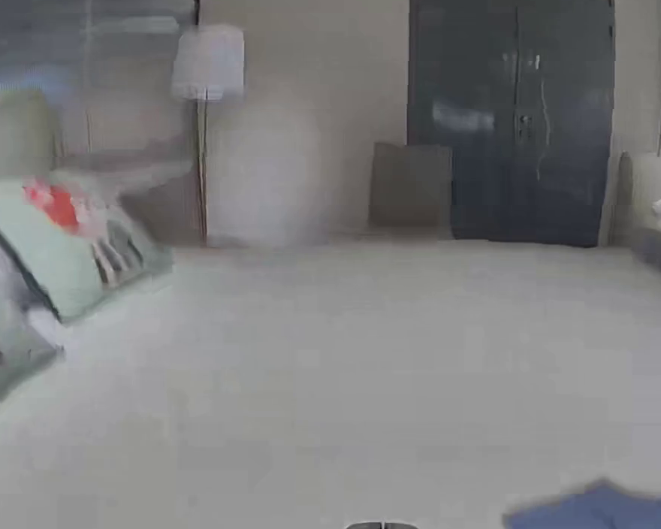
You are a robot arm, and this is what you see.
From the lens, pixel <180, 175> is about 8.3 ft away.
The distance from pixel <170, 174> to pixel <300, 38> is 3.9 ft.
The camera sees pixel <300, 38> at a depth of 8.5 ft.
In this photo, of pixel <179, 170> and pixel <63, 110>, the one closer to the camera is pixel <63, 110>.
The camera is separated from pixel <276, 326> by 2.3 ft.
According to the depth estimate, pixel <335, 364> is 1.9 ft from the camera.
